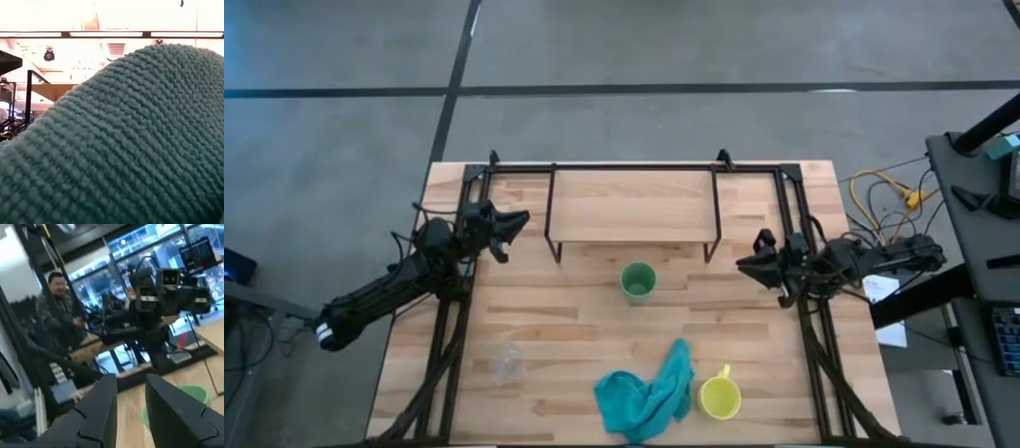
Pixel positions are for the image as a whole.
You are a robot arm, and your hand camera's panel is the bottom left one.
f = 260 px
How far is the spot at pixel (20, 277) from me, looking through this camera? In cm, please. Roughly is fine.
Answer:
Roughly 406cm
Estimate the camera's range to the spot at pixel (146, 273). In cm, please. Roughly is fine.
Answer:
Roughly 68cm
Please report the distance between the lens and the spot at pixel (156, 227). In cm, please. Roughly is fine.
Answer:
Roughly 426cm
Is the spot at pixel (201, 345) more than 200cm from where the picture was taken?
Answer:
No
